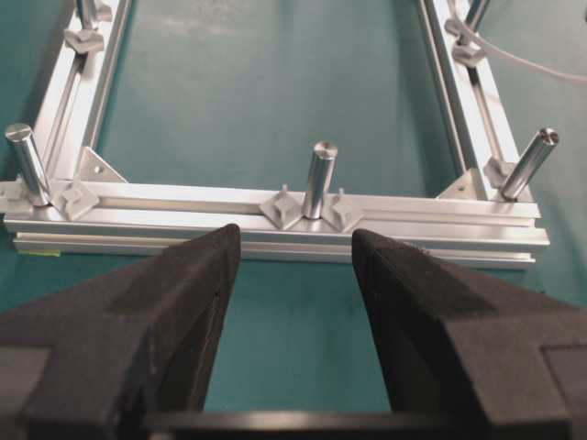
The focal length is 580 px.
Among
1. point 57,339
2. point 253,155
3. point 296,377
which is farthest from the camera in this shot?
point 253,155

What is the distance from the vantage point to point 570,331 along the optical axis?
0.074 meters

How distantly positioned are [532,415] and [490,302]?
22 millimetres

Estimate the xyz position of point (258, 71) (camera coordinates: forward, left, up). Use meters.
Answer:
(0.447, 0.019, 0.111)

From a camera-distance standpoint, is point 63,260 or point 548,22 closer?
point 63,260

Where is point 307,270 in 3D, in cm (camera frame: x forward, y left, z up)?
(34.8, -1.5, -3.2)

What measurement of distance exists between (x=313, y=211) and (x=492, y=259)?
11.7 cm

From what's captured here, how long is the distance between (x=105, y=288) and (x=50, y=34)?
1.364 ft

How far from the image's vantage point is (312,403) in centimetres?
30.1

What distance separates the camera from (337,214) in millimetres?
334

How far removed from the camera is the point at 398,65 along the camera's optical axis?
0.469 meters

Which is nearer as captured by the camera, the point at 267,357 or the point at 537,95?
the point at 267,357

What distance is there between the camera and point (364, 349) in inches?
12.65

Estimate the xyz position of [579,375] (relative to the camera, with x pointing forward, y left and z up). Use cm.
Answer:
(6.8, -3.5, -1.9)

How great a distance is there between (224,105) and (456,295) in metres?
0.353

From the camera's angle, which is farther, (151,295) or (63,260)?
(63,260)

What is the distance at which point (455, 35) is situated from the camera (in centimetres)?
45.4

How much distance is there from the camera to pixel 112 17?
0.422 metres

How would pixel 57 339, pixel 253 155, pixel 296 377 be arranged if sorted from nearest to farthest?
pixel 57 339 → pixel 296 377 → pixel 253 155

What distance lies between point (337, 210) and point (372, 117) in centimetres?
12.4

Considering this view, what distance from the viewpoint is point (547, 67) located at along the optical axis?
0.491m

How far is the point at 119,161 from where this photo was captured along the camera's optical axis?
0.380 metres
